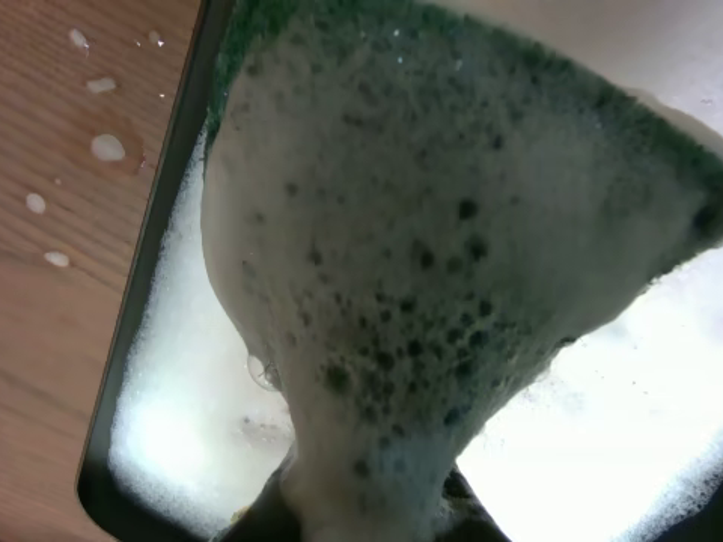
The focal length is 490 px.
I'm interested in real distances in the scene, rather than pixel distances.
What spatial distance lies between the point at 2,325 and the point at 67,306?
0.035 metres

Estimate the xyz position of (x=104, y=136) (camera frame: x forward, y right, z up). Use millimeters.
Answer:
(157, -82, 43)

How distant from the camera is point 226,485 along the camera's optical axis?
0.613 feet

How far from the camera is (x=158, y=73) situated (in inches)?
5.71

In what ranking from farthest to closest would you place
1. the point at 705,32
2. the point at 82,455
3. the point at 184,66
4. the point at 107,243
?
1. the point at 82,455
2. the point at 107,243
3. the point at 184,66
4. the point at 705,32

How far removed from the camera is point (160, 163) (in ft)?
0.519

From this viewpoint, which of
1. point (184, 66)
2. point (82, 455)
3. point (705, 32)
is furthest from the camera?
point (82, 455)

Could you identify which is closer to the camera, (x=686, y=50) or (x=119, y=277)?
(x=686, y=50)

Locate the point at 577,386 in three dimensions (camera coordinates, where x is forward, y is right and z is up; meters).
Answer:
(0.145, 0.065, -0.035)

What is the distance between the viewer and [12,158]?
165 mm

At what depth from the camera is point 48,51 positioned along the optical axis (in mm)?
147

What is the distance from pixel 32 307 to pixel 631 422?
220 millimetres

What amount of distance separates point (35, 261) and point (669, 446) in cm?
22.7

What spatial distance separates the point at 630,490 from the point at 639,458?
14 mm

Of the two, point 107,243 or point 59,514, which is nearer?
point 107,243

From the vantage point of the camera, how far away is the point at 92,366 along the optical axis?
20.4 cm

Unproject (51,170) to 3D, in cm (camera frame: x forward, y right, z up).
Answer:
(16.5, -10.4, 3.4)

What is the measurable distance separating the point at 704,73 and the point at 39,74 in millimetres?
180

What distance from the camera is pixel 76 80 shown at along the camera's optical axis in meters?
0.150

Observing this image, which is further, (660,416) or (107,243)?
(107,243)

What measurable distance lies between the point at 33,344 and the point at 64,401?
31mm

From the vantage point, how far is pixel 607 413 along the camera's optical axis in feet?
0.484

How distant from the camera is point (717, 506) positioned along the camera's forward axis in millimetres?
154
